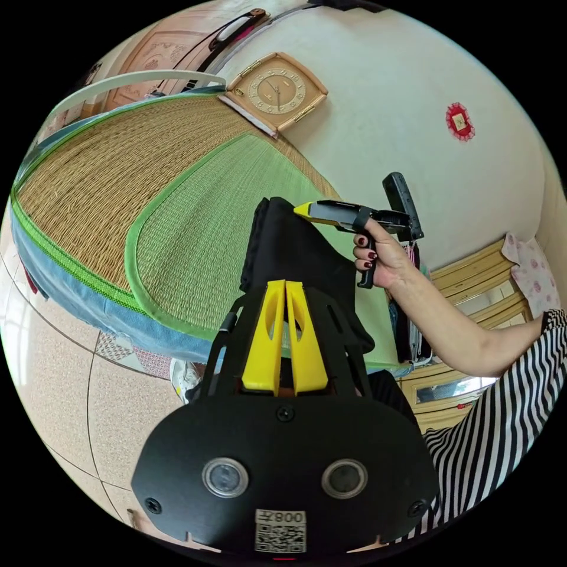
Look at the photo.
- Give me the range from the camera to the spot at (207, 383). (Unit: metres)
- approximately 0.060 m
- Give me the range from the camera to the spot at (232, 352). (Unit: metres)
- approximately 0.072 m
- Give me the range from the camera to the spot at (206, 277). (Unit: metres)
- approximately 0.187 m
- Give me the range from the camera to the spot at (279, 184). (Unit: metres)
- approximately 0.417 m
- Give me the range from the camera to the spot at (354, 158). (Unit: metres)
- approximately 0.694 m
